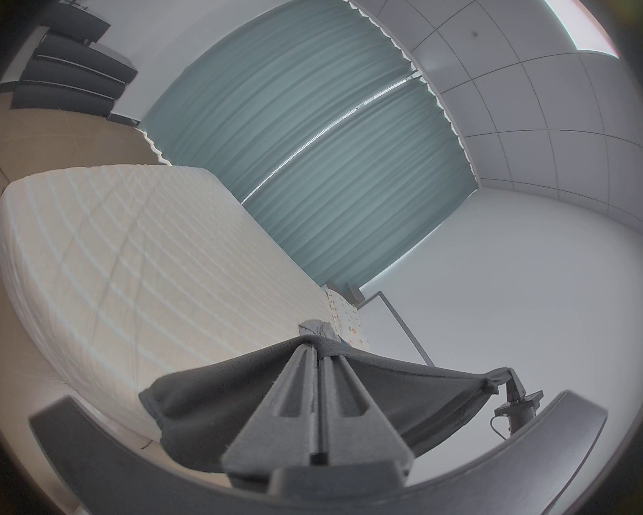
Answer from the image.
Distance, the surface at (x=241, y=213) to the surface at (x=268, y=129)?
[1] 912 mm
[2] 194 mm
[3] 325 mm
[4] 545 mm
1
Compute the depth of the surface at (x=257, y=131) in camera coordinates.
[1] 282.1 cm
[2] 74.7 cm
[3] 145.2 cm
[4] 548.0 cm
3
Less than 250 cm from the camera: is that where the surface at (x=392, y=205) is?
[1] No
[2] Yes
2
